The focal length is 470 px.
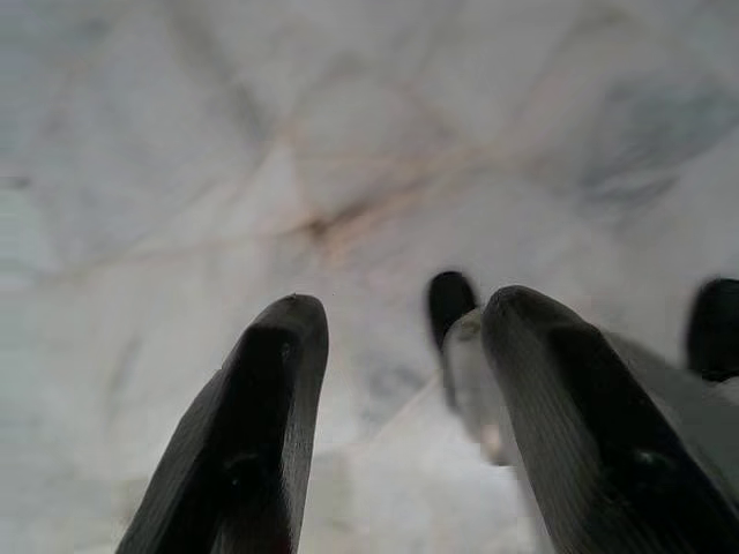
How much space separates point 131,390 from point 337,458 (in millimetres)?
351

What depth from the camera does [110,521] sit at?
0.758 m

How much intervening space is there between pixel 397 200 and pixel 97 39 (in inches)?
24.70

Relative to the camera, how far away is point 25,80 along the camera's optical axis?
32.66 inches

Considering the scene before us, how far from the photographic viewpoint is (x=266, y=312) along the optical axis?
0.284 feet

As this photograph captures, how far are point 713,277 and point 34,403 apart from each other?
106.2 cm

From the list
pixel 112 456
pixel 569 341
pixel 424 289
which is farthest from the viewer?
pixel 112 456

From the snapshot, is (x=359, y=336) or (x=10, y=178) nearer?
(x=359, y=336)

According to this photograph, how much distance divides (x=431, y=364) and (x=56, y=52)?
843mm

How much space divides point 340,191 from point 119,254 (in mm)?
398

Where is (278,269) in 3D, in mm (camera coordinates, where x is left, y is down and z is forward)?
(134, -12, 671)

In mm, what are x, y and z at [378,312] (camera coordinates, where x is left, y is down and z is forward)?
(-7, 47, 655)

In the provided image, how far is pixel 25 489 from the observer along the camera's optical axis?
0.785m

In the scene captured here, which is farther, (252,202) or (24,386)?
(24,386)

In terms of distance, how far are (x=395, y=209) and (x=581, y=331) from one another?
0.587 m

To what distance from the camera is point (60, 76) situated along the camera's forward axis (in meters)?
0.824

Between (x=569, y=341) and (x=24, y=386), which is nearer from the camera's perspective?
(x=569, y=341)

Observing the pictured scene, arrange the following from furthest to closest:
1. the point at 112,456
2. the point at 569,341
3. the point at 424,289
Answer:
the point at 112,456, the point at 424,289, the point at 569,341

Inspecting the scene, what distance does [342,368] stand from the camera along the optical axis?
66.0 cm

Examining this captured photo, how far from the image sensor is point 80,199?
80.5 centimetres

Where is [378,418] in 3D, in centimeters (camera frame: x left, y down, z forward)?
(-0.7, 19.5, 65.4)

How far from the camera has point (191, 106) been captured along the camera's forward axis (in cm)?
76.3

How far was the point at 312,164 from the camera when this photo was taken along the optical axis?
668mm
